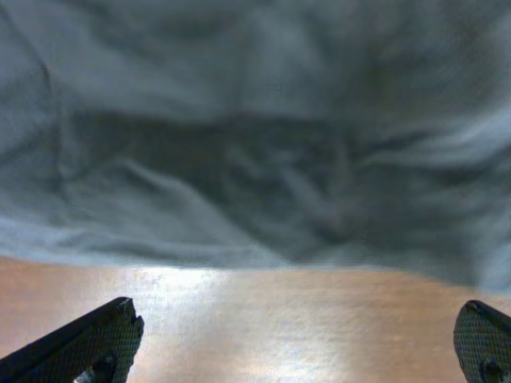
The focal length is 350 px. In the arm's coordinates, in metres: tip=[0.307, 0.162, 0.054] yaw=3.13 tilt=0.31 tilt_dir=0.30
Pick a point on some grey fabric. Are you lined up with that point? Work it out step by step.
Grey fabric: at (398, 134)
Going straight down, the gripper lands at: (341, 198)
Gap right in the image ≈ 0.020 m
Gap up in the image ≈ 0.032 m
Image right, in the arm's axes = (cos(yaw), sin(yaw)) = (cos(3.13), sin(3.13)) = (-1.000, 0.012)
Image up, in the arm's axes = (-sin(yaw), cos(yaw)) = (-0.012, -1.000)
Move = gap right * image right + gap up * image up = 0.020 * (-1.000, 0.012) + 0.032 * (-0.012, -1.000) = (-0.020, -0.032) m
Goal = tip + move = (0.307, 0.162) + (-0.020, -0.032) = (0.287, 0.130) m
Distance to move = sqrt((-0.020)^2 + (-0.032)^2) = 0.038 m
Lined up (within 0.02 m)? 0.038 >= 0.02, so no
